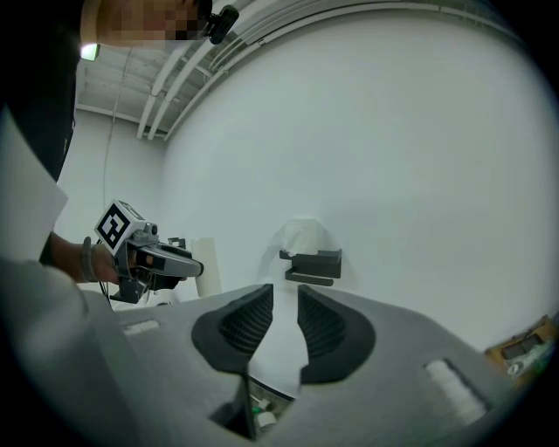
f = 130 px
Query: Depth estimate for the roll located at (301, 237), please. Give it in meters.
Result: 0.352 meters.
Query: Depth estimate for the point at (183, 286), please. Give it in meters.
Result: 1.022 meters.
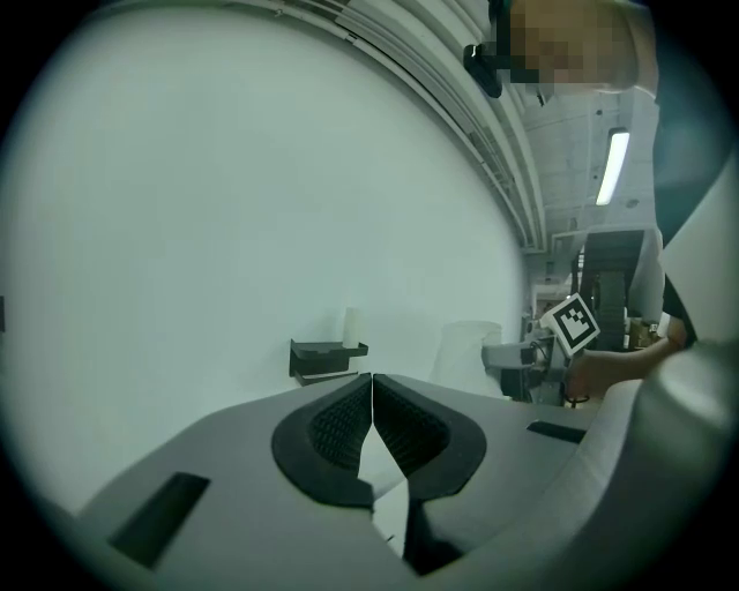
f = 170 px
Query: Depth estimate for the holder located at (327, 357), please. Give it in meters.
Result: 0.351 meters.
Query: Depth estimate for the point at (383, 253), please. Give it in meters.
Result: 0.575 meters.
